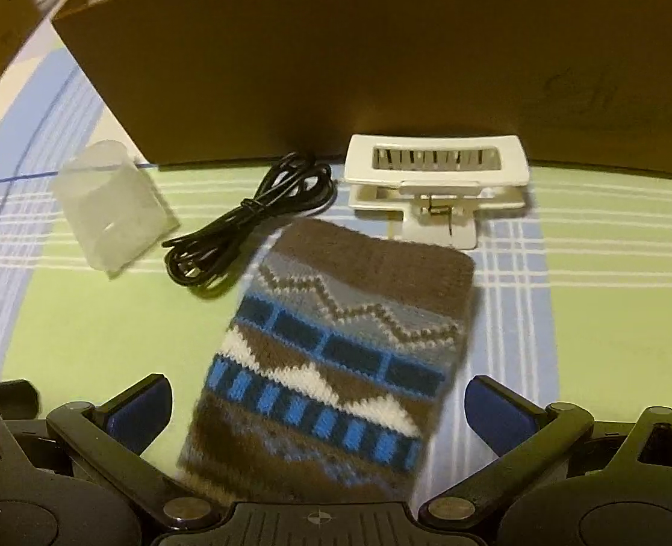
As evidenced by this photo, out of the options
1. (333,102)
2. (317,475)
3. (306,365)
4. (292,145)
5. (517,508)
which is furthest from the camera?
(292,145)

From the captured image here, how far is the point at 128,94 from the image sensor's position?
198 millimetres

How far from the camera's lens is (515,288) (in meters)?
0.20

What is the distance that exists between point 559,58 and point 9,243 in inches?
13.51

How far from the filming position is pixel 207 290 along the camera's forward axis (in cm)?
21.7

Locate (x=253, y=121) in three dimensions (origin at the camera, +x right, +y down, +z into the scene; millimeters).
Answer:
(-41, -76, 215)

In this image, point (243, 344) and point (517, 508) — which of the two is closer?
point (517, 508)

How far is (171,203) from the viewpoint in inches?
9.68

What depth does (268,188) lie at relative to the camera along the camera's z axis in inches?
8.87

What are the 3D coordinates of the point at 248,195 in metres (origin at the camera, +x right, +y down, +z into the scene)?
(-0.047, -0.042, 0.240)

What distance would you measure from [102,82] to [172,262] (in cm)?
10.0

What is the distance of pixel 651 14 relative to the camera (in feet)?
0.40

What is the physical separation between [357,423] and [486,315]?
0.252 ft

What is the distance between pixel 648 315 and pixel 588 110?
0.331 feet

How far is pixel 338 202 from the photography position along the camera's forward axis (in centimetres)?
23.0

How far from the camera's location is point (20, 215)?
0.27 m

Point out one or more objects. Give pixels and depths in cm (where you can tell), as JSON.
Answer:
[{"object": "black cable", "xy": [250, 210]}, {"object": "white clip", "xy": [433, 176], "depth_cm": 19.6}, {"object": "brown box", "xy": [415, 65], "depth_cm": 17.3}, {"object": "knitted pouch", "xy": [350, 354], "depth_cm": 16.8}]

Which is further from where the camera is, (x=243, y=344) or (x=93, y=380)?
(x=93, y=380)
